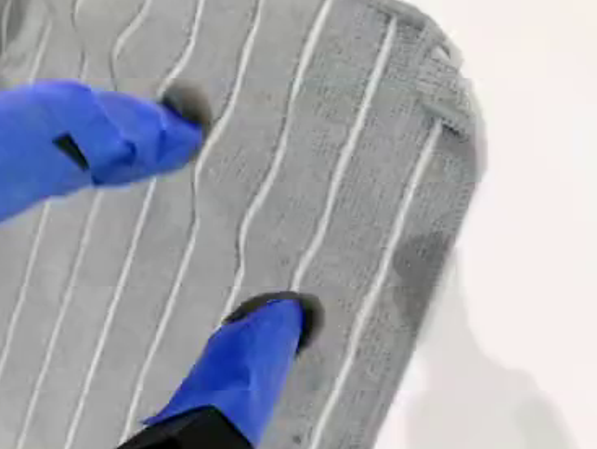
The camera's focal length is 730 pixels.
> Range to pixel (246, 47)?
0.229 metres.
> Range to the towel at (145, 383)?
0.252 metres.
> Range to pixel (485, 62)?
0.203 metres.
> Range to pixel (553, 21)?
0.192 metres.
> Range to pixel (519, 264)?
0.197 metres.
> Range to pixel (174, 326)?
0.245 metres.
